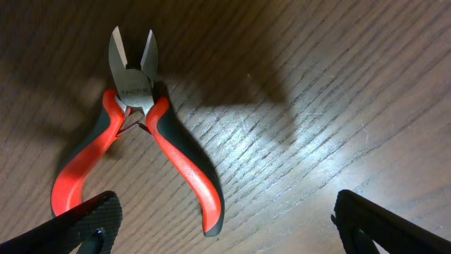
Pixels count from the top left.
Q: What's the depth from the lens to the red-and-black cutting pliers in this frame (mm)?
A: about 89 mm
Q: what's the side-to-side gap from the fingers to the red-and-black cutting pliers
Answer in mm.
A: 36 mm to the left
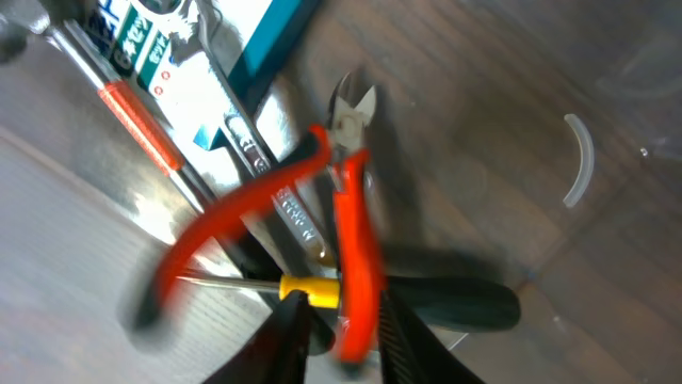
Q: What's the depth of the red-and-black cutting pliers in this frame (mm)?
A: about 131 mm
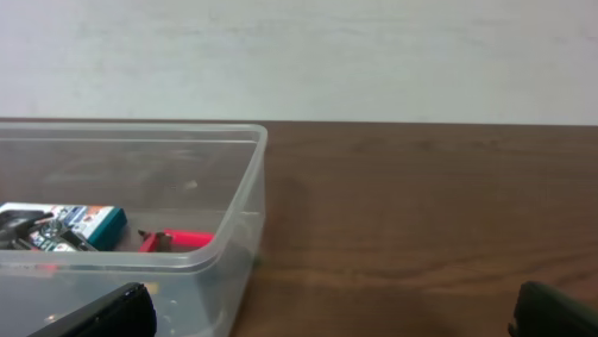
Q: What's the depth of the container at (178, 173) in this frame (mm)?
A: about 407 mm
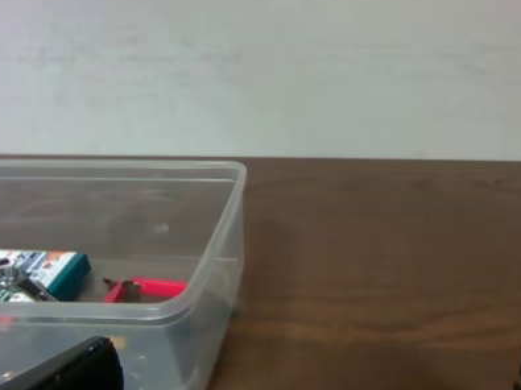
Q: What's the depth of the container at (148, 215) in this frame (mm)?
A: about 407 mm
